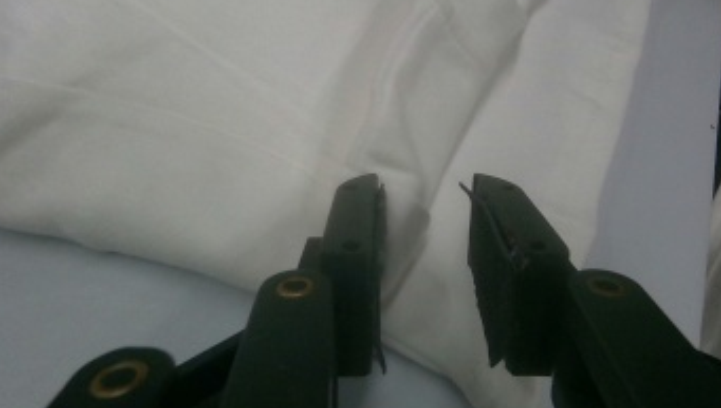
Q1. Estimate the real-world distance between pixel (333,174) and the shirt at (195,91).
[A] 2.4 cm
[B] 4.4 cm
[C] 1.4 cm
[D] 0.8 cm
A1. B

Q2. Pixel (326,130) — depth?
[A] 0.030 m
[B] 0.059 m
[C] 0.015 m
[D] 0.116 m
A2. D

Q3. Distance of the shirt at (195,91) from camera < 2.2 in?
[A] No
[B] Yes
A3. A

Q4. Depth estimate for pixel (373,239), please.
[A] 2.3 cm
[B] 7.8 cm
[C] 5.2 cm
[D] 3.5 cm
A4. B

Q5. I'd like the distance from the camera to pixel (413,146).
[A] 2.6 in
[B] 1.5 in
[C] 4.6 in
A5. C

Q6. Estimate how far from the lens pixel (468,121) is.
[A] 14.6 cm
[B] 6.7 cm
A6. A

